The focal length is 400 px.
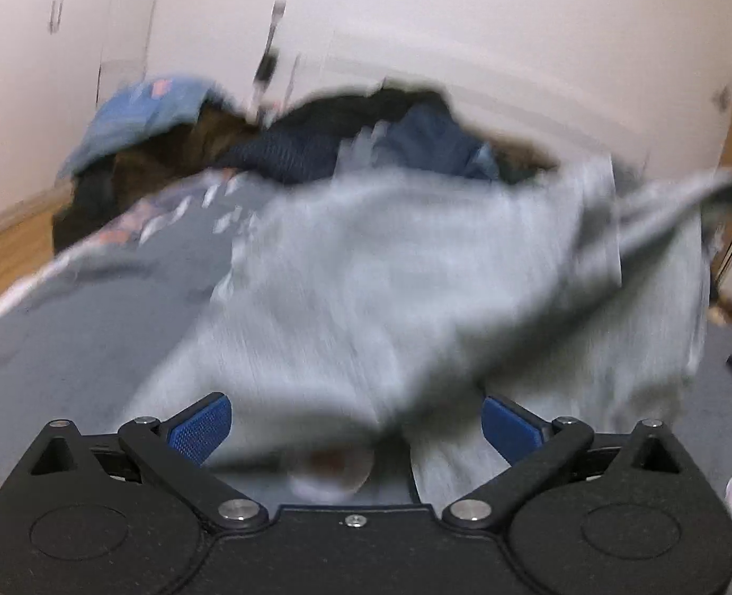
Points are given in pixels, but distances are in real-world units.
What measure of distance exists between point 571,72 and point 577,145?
379 millimetres

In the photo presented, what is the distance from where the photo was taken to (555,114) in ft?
5.327

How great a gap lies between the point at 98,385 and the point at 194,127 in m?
0.814

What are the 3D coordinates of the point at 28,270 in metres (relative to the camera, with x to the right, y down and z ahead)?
(-1.198, -0.099, 1.029)

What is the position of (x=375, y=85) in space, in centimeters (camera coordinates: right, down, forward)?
(4.8, -100.3, 168.9)

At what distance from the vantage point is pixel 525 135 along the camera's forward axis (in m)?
1.688

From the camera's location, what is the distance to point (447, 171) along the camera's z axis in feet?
2.734

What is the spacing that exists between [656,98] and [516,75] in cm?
83.0

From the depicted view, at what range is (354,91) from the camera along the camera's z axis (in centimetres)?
151.9

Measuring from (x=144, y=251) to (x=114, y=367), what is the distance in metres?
0.214

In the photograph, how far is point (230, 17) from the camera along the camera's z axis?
5.298ft

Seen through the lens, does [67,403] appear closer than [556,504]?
No

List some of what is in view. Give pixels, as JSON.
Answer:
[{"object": "grey garment", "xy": [425, 279]}]

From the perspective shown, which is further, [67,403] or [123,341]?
[123,341]

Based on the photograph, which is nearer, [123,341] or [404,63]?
[123,341]

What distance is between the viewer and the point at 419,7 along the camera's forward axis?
1.501 metres

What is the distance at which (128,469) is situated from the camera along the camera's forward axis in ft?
0.258

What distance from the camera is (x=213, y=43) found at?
1.690 metres
